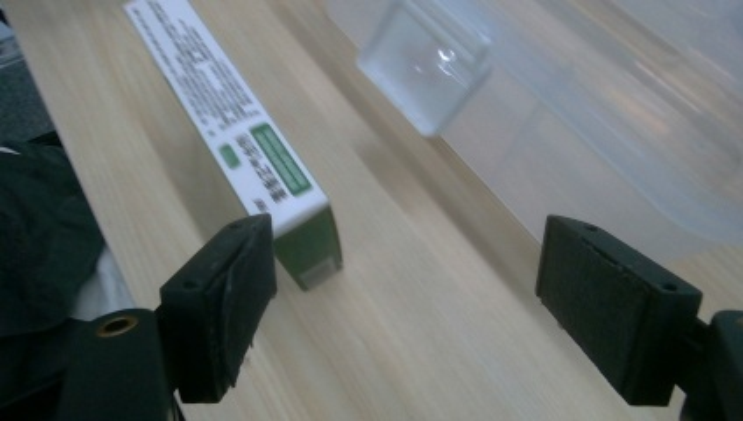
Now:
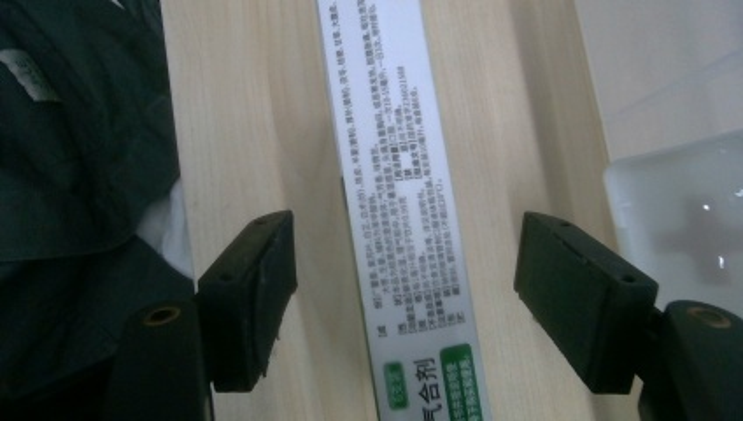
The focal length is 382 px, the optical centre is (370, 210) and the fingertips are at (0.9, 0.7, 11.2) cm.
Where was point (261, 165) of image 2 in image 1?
[155, 179]
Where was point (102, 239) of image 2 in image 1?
[40, 322]
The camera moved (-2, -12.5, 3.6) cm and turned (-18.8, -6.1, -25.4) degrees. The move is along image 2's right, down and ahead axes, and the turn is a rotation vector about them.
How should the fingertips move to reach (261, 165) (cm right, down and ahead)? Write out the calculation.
Match in image 1: (155, 179)
Lens distortion: small
Without the rotation = (155, 179) rotated by (18.8, 6.1, 25.4) degrees = (246, -37)
Disparity in y = -37 - 165 = -202 px
Pixels from centre = -37 - 210 = -247 px
Depth = (focal length × move down - pixels from centre × move ahead) / disparity = (382 × (-12.5) - (-247) × 3.6) / (-202) = (-4775 - (-889.2)) / (-202) = -3885.8 / (-202) = 19.2 cm
Right of the camera = (x - centre x) × depth / focal length = (261 - 370) × 19.2 / 382 = -5.5 cm
Down from the camera = (y - centre y) × depth / focal length = (165 - 210) × 19.2 / 382 = -2.3 cm
From the fingertips = (right, down, depth) - fingertips = (-5.5, -2.3, 19.2) - (0.9, 0.7, 11.2) = (-6.4, -3.0, 8.0) cm
Between the fingers? no
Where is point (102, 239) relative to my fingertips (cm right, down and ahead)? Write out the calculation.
Match in image 1: (40, 322)
Lens distortion: small
Without the rotation = (40, 322) rotated by (18.8, 6.1, 25.4) degrees = (111, 61)
Disparity in y = 61 - 239 = -178 px
Pixels from centre = 61 - 210 = -149 px
Depth = (focal length × move down - pixels from centre × move ahead) / disparity = (382 × (-12.5) - (-149) × 3.6) / (-178) = (-4775 - (-536.4)) / (-178) = -4238.6 / (-178) = 23.8 cm
Right of the camera ≈ -16.9 cm
Down from the camera ≈ 1.8 cm
From the fingertips = (right, down, depth) - fingertips = (-16.9, 1.8, 23.8) - (0.9, 0.7, 11.2) = (-17.8, 1.1, 12.6) cm
Between the fingers? no
